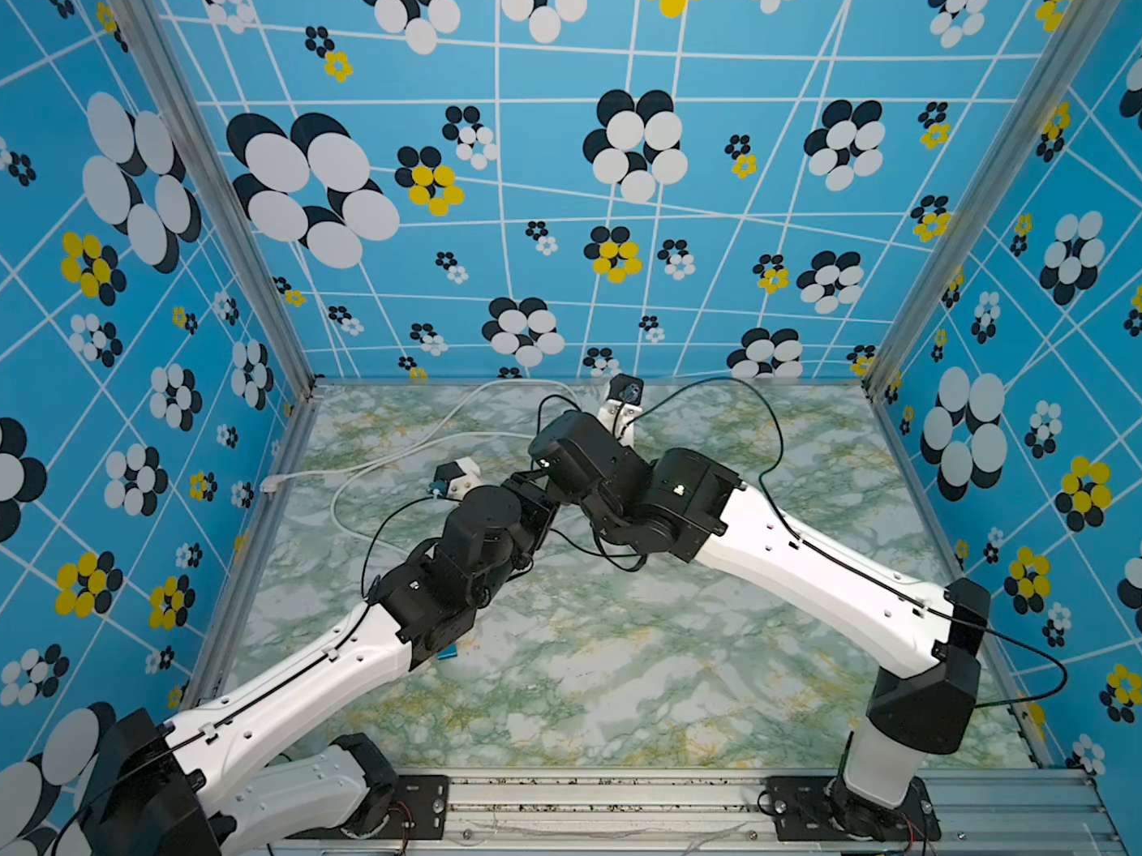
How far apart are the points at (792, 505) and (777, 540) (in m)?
0.640
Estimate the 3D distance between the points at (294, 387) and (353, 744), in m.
0.789
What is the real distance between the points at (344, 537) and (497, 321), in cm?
48.9
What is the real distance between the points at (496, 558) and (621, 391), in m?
0.210
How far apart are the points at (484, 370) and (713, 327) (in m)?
0.470
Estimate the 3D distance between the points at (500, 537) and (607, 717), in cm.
42.4
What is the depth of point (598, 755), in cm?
79.5
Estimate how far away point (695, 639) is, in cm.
89.2
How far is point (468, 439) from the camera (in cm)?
114.1
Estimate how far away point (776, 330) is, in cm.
118.0
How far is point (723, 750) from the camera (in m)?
0.799
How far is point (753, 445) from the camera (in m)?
1.128
